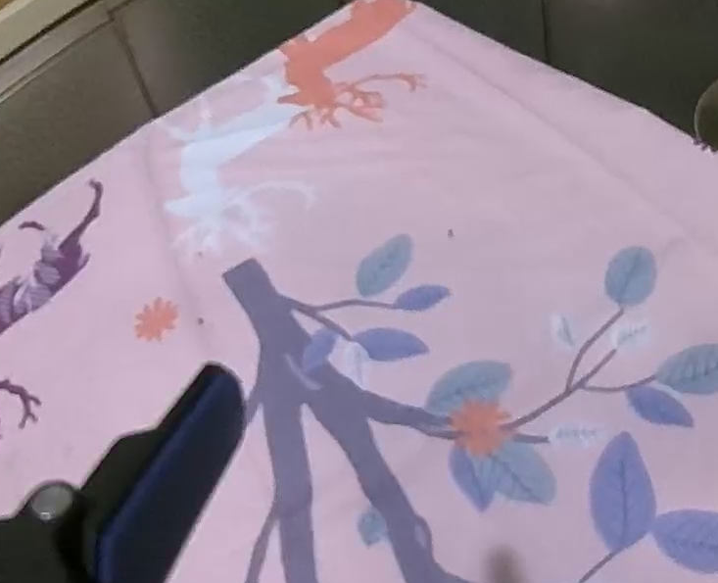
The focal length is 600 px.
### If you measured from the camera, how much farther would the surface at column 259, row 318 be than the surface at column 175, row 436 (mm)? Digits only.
231

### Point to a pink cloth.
column 431, row 278

